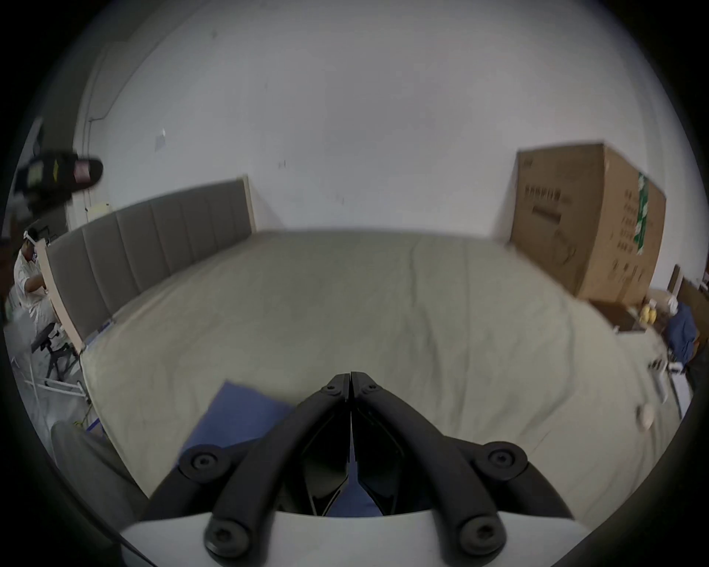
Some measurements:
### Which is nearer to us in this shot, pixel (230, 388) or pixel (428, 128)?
Pixel (230, 388).

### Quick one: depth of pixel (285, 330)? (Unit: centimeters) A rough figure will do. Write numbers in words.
Thirty-seven centimetres.

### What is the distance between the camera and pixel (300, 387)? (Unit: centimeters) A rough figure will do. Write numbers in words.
Twenty-six centimetres.

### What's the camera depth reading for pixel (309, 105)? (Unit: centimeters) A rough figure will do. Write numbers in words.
Eighty-four centimetres.

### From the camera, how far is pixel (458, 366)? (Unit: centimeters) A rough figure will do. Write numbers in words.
Twenty-eight centimetres.

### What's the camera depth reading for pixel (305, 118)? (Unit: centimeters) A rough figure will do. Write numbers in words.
Eighty-eight centimetres.

